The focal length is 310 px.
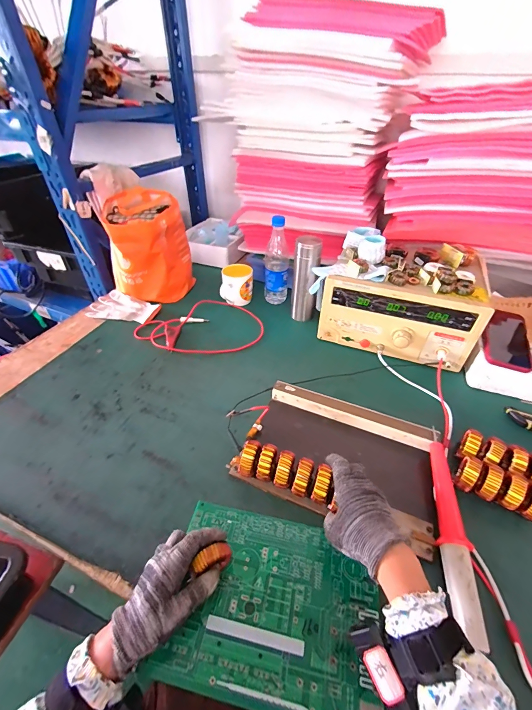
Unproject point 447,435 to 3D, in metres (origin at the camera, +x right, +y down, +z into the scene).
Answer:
(0.326, 0.144, 0.551)

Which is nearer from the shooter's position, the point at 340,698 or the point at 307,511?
the point at 340,698

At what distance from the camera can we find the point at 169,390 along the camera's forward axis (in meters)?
0.62

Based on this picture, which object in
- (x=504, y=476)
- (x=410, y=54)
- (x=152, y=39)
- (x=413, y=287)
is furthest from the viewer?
(x=152, y=39)

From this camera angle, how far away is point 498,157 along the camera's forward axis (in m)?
0.62

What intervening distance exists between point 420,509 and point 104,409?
1.856 ft

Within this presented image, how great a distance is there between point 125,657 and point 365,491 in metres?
0.29

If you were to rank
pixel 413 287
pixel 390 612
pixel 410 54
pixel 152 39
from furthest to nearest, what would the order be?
1. pixel 152 39
2. pixel 410 54
3. pixel 413 287
4. pixel 390 612

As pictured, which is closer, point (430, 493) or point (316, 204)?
point (430, 493)

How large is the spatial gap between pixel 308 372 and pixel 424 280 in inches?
11.87

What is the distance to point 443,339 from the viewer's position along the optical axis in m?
0.63

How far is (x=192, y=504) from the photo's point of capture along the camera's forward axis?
1.491ft

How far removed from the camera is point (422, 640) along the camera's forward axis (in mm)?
268

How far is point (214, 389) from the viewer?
622 mm

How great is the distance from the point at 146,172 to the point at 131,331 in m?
0.56

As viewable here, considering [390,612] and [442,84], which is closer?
[390,612]

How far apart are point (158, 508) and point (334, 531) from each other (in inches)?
10.11

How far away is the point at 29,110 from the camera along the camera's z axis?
664 millimetres

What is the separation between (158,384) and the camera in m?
0.64

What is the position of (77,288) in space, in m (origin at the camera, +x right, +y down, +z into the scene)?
(-0.686, -0.240, 1.114)

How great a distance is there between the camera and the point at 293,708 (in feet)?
1.00

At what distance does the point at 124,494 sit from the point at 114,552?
76 millimetres

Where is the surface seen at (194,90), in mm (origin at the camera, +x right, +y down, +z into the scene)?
(-243, -898, 1041)
